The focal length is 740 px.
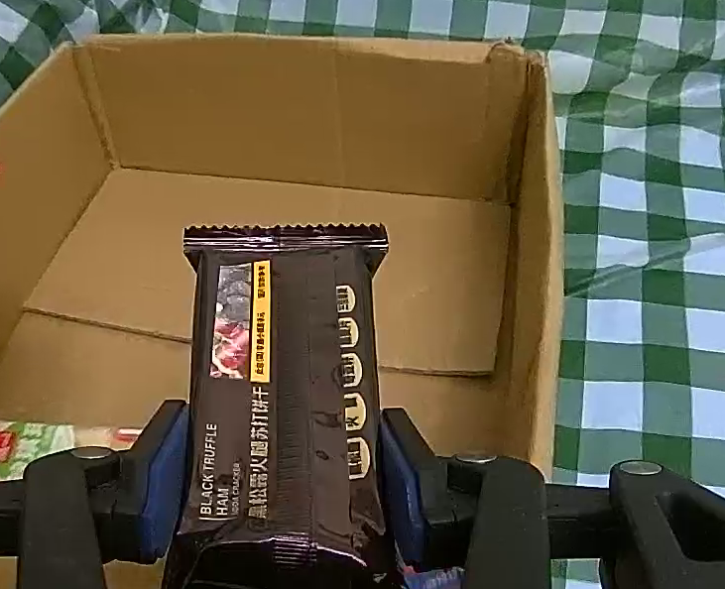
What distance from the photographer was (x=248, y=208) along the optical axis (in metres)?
0.441

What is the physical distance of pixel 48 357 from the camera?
0.370 m

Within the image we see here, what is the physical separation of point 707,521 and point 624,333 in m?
0.334

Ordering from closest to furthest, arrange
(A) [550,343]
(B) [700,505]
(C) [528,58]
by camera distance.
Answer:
(B) [700,505]
(A) [550,343]
(C) [528,58]

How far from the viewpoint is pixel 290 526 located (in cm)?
11.0

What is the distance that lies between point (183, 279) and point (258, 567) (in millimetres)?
314

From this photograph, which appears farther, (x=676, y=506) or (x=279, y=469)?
(x=279, y=469)

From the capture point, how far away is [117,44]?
406mm

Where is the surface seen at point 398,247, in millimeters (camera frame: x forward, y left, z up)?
(414, -20, 26)

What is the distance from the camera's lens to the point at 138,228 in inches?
17.01

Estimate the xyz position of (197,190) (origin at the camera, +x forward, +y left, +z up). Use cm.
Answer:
(45.4, 10.3, 6.5)

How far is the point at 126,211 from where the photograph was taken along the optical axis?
1.456 feet

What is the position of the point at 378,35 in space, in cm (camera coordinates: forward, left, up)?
(56.7, -1.5, 20.6)

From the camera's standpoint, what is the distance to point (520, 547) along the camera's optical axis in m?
0.076

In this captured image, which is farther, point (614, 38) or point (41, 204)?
point (614, 38)

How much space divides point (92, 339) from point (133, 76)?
162 millimetres

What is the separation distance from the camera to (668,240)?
1.438 feet

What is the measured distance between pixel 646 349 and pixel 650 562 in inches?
13.47

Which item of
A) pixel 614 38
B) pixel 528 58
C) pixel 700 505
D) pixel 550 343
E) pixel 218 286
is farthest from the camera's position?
pixel 614 38

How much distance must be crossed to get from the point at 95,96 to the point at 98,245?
95mm

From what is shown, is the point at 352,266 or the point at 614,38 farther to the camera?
the point at 614,38

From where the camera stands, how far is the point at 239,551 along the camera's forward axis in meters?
0.106

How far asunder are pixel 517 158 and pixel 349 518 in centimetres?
32.5
